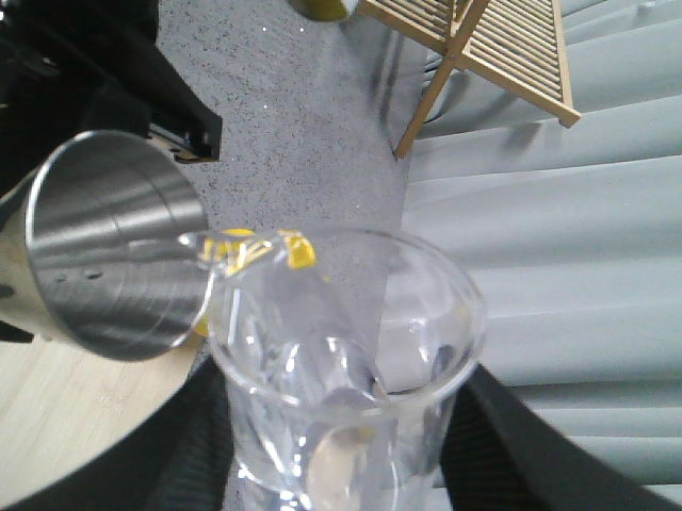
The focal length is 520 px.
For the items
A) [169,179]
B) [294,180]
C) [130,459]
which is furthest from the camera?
[294,180]

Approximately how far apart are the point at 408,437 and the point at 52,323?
0.218 ft

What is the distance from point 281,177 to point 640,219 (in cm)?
45.4

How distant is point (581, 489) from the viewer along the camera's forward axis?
0.066 metres

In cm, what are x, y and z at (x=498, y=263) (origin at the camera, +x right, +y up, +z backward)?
(21.3, -2.6, -72.5)

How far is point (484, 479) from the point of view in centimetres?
8.6

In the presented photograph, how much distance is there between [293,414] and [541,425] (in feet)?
0.129

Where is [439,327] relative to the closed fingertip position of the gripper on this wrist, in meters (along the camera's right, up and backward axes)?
(0.025, 0.009, -0.024)

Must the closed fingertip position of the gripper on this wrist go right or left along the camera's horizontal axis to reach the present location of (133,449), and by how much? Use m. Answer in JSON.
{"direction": "left", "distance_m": 0.031}

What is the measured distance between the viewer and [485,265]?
73.1 centimetres

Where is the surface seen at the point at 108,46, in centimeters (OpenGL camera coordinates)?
(-6.5, 5.4, -14.4)

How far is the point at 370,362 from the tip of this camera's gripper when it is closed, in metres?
0.025

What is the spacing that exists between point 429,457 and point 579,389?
54.2 cm

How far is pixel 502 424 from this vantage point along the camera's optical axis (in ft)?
0.271

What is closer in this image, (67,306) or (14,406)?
(67,306)

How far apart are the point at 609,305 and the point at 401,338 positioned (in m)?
0.548

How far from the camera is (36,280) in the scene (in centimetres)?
8.6

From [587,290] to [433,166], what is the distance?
323 mm

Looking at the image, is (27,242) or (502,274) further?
(502,274)

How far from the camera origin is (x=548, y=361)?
1.912ft

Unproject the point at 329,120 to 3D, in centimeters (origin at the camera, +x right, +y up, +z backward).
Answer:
(-1.8, 14.9, -62.9)

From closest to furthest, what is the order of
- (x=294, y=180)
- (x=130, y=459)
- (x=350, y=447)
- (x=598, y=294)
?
(x=130, y=459) → (x=350, y=447) → (x=294, y=180) → (x=598, y=294)

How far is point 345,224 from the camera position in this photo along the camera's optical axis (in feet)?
2.078

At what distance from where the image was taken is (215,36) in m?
0.448

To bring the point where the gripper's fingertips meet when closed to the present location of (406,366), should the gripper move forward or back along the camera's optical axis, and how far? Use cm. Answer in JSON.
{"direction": "forward", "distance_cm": 1.9}

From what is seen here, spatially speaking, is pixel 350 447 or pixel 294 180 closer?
pixel 350 447

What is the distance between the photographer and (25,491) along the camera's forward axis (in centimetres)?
24.2
